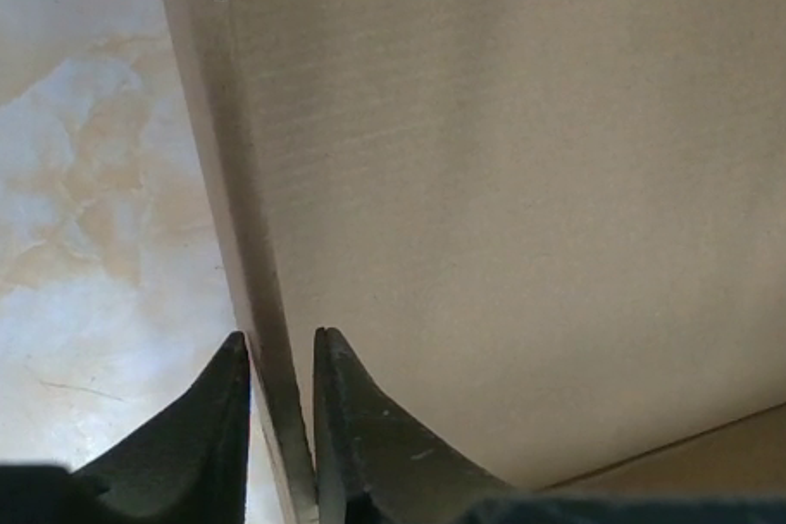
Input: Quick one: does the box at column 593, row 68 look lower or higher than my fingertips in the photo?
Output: higher
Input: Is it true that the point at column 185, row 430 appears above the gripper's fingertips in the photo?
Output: no
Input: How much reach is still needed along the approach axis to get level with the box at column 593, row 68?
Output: 6.6 cm
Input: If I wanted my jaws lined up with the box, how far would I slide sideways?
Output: right by 7.4 cm
